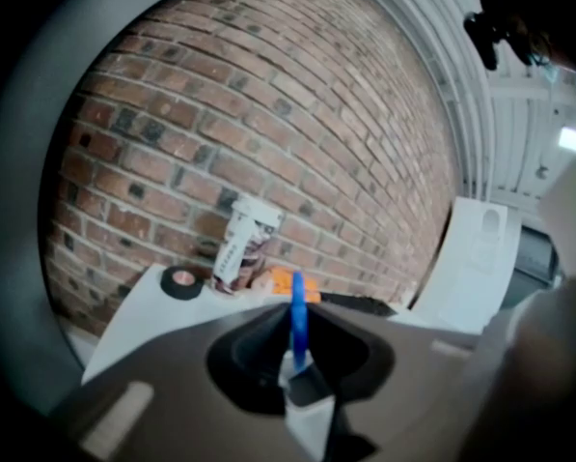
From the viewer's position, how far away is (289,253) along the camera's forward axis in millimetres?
366

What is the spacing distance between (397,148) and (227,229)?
64.9cm

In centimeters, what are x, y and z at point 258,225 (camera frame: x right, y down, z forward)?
(-4.6, -0.8, 22.2)

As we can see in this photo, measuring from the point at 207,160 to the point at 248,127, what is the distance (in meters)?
0.105

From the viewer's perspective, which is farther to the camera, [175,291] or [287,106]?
[287,106]

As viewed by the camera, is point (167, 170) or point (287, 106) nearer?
point (167, 170)

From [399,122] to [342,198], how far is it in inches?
18.24

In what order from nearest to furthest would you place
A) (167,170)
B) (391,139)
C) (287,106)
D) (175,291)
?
(175,291), (167,170), (287,106), (391,139)

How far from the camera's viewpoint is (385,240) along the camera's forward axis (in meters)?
0.539

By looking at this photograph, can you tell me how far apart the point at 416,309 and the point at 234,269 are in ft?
5.488

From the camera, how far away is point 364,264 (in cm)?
51.7

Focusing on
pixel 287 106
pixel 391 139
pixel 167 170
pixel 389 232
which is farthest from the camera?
pixel 389 232

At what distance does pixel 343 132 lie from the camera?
33.6 cm

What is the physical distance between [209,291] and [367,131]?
1.920 ft

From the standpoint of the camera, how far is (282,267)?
36.7cm

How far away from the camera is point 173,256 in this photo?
0.258m

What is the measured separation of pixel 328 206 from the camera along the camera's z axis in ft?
1.234

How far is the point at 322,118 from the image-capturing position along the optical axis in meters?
0.303

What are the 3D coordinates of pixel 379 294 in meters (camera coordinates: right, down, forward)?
(0.490, 0.342, 0.662)

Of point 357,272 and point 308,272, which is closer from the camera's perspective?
point 308,272

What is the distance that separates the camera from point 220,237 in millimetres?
290

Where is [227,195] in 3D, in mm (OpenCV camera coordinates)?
(-121, -70, 275)

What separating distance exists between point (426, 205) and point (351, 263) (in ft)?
2.337
